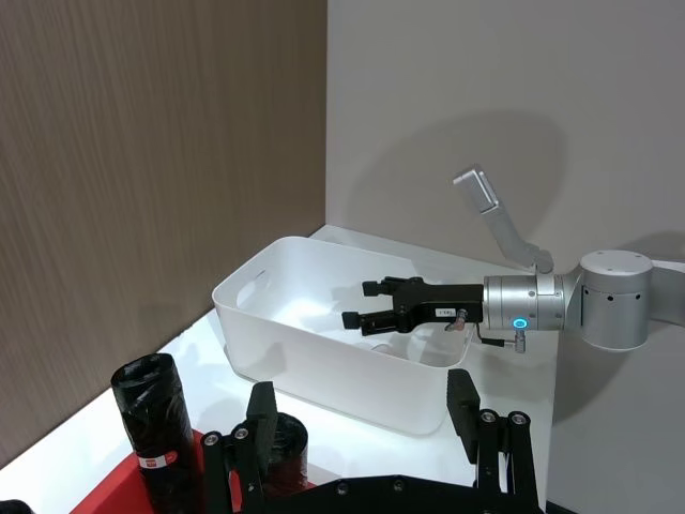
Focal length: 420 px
Question: Find the depth of the surface at (120, 453). Measure in cm.
Answer: 44.4 centimeters

Question: Please determine how far apart the surface at (594, 105) and the surface at (120, 453) are. Measure in cm.
Answer: 77.6 centimeters

Question: Tell me which of the surface at (594, 105) and the surface at (278, 434) sits nearer to the lens.
Answer: the surface at (278, 434)

Question: How far is the surface at (185, 242) beyond the surface at (5, 285) as seen from the camera (cm)?
Answer: 19.3 centimeters

